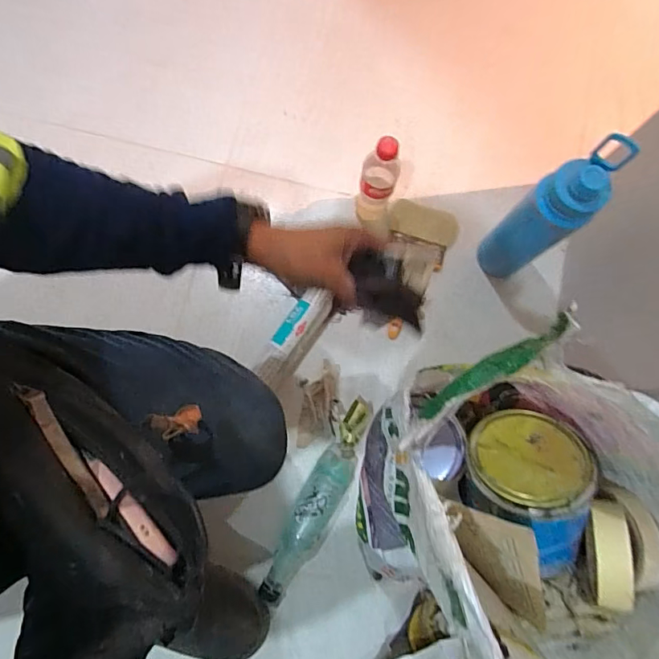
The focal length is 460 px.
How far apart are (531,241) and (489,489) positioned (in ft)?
1.391

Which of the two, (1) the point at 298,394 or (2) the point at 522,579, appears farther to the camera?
(1) the point at 298,394

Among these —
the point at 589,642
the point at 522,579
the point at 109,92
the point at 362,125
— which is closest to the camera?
the point at 522,579

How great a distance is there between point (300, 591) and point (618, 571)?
1.476 feet

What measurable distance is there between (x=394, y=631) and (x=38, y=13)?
131.8 cm

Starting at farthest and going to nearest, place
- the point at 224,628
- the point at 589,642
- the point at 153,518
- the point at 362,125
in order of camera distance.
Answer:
the point at 362,125 → the point at 224,628 → the point at 589,642 → the point at 153,518

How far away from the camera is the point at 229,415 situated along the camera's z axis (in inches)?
17.23

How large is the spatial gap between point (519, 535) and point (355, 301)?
228 mm

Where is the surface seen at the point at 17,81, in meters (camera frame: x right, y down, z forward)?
(-0.602, -0.478, 0.884)

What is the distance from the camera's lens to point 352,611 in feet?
2.250

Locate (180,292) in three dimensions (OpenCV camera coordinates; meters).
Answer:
(-0.239, -0.060, 0.733)

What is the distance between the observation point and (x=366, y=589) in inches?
26.26

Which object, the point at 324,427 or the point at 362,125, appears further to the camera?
the point at 362,125

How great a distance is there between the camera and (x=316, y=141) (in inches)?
32.32

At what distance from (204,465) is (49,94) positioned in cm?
87.4

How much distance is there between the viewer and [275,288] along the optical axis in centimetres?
76.0

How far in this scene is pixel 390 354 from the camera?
0.733 metres

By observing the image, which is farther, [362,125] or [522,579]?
[362,125]

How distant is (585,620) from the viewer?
0.410 metres

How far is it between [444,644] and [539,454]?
368mm

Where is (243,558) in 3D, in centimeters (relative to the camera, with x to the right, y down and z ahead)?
(-12.8, 34.2, 68.6)

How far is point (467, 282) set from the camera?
0.767 metres

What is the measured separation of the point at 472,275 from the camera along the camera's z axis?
764 mm
